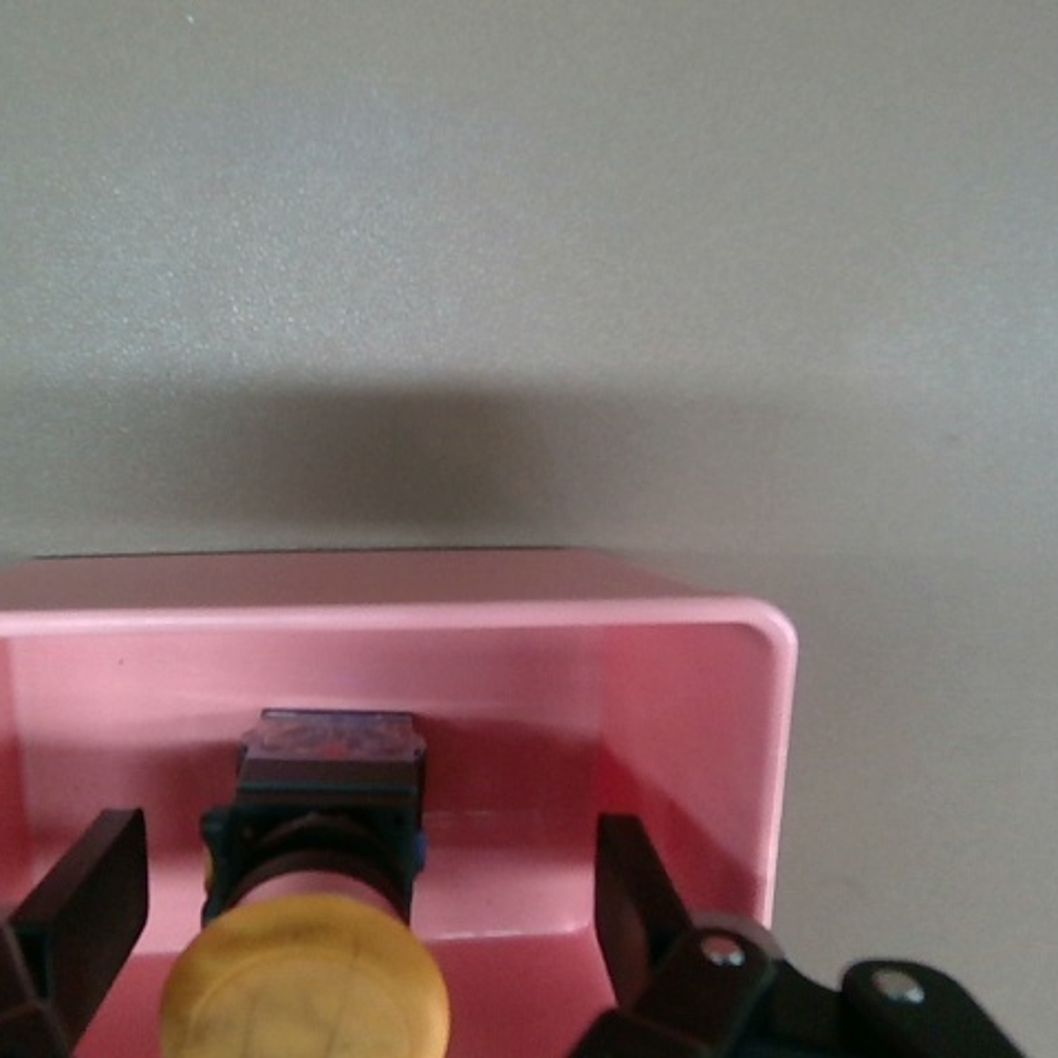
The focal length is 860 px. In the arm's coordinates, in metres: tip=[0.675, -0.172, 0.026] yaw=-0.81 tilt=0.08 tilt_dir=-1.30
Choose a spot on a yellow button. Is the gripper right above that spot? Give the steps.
Yellow button: at (303, 995)
Going straight down, the gripper lands at: (377, 779)
Error right in the picture ~ -0.010 m
Error up in the picture ~ 0.011 m (as if seen from straight overhead; perspective puts the point's pixel below the landing spot)
Picture right, in the arm's axes = (cos(yaw), sin(yaw)) = (cos(-0.81), sin(-0.81)) = (0.689, -0.724)
Picture up, in the arm's axes = (-sin(yaw), cos(yaw)) = (0.724, 0.689)
Move = error right * picture right + error up * picture up = -0.010 * (0.689, -0.724) + 0.011 * (0.724, 0.689) = (0.001, 0.015) m
Target = tip + move = (0.675, -0.172) + (0.001, 0.015) = (0.676, -0.157) m
Distance to move = sqrt(0.001**2 + 0.015**2) = 0.015 m
Lined up (within 0.02 m)? 0.015 < 0.02, so yes
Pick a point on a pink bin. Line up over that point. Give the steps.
Pink bin: at (256, 620)
Going straight down, the gripper lands at: (377, 779)
Error right in the picture ~ -0.015 m
Error up in the picture ~ 0.055 m
Picture right, in the arm's axes = (cos(yaw), sin(yaw)) = (cos(-0.81), sin(-0.81)) = (0.689, -0.724)
Picture up, in the arm's axes = (-sin(yaw), cos(yaw)) = (0.724, 0.689)
Move = error right * picture right + error up * picture up = -0.015 * (0.689, -0.724) + 0.055 * (0.724, 0.689) = (0.029, 0.049) m
Target = tip + move = (0.675, -0.172) + (0.029, 0.049) = (0.704, -0.123) m
Distance to move = sqrt(0.029**2 + 0.049**2) = 0.057 m
Lined up before moving (within 0.02 m)? 0.057 >= 0.02, so no
